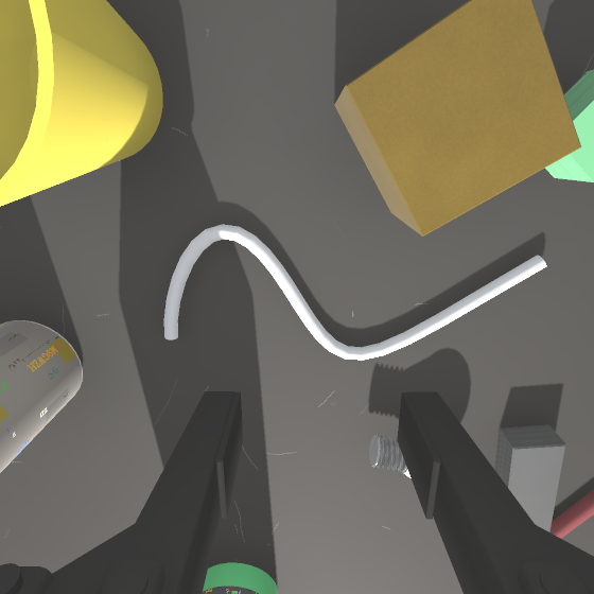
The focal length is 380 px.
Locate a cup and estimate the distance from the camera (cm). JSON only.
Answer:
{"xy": [75, 92], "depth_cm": 8.5}

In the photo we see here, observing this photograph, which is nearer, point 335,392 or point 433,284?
point 433,284

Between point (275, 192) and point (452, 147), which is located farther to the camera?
point (275, 192)

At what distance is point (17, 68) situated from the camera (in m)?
0.15

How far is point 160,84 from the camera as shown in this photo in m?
0.15

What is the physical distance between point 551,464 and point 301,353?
14.6 centimetres

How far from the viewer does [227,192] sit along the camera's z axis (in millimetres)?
171

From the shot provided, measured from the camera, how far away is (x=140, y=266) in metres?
0.19

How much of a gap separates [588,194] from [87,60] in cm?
19.5

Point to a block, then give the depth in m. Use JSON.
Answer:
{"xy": [584, 127], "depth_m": 0.135}

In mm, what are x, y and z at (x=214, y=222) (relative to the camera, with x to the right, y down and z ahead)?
(-38, -35, 177)

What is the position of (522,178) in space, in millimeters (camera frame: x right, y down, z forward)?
(70, -37, 117)

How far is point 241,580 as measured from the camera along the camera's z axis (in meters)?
0.25

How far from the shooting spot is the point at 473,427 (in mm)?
215

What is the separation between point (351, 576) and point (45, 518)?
0.694 feet

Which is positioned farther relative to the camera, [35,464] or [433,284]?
[35,464]

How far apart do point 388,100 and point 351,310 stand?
4.05 inches

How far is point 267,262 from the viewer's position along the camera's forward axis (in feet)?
0.58

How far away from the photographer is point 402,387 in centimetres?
20.6

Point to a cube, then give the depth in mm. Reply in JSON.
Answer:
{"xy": [459, 112], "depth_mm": 111}
